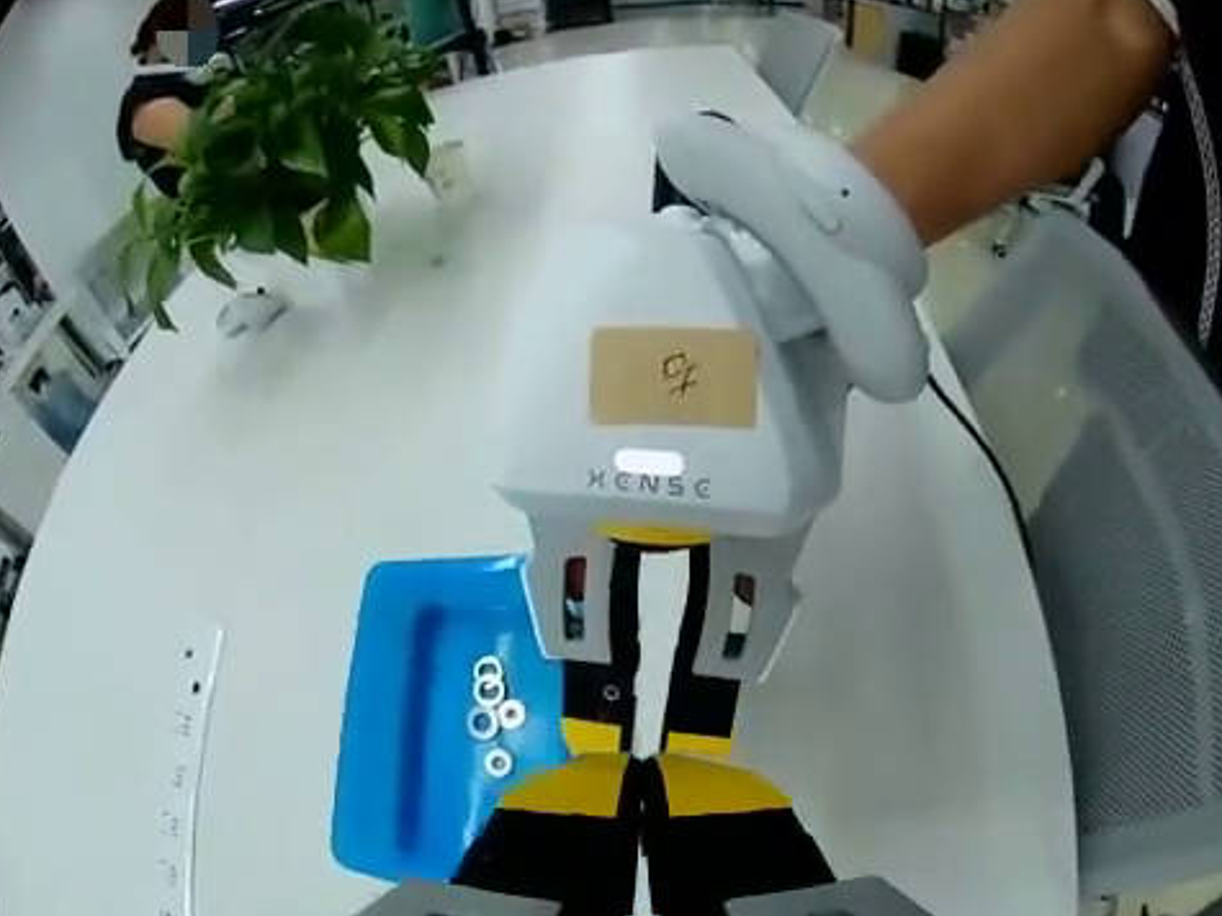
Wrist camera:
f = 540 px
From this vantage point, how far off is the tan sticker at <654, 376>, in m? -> 0.080m.
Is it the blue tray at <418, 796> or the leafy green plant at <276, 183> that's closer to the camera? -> The blue tray.
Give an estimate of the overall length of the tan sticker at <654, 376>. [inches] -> 1.0in.
